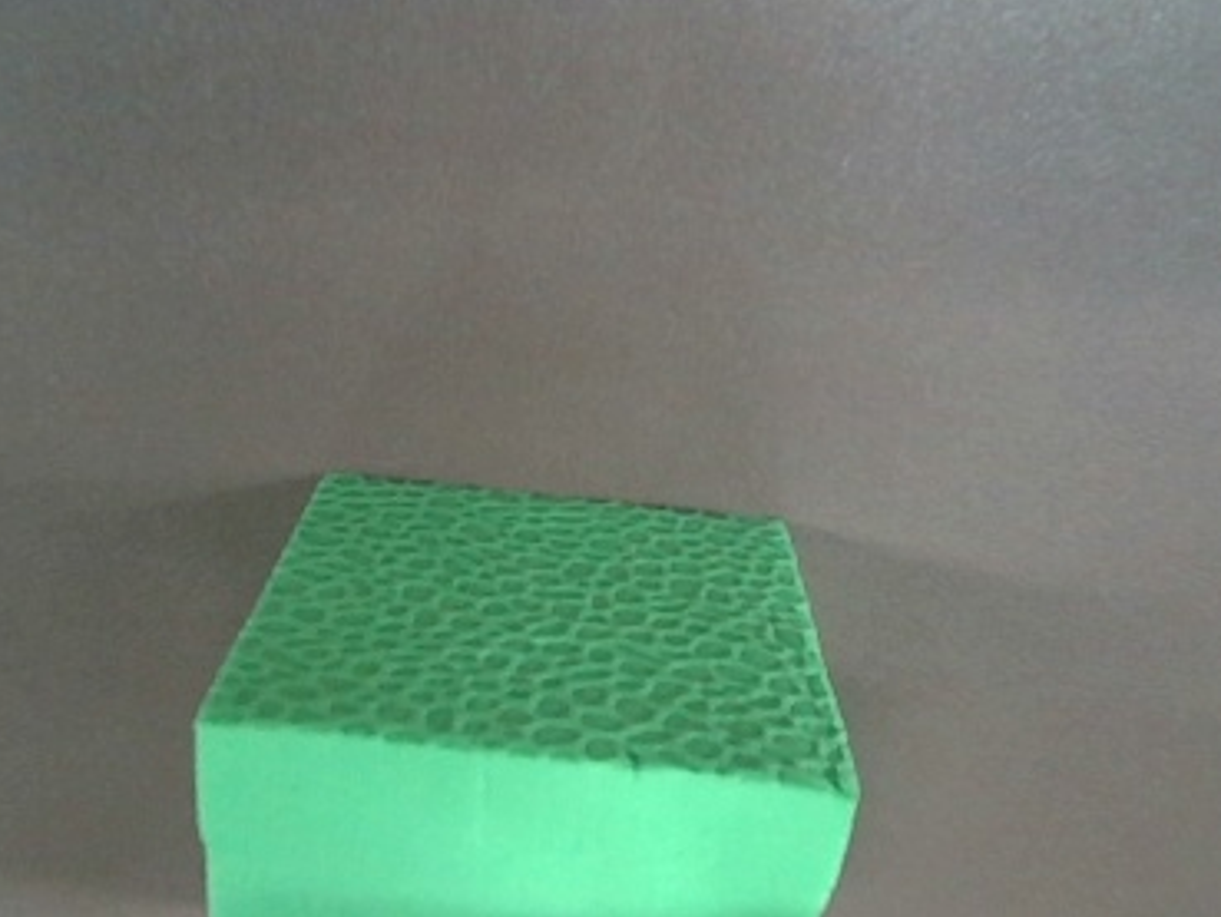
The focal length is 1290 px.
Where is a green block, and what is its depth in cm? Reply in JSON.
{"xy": [527, 772], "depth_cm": 11.3}
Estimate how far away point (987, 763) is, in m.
0.180
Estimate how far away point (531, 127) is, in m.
0.147
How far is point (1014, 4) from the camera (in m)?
0.141
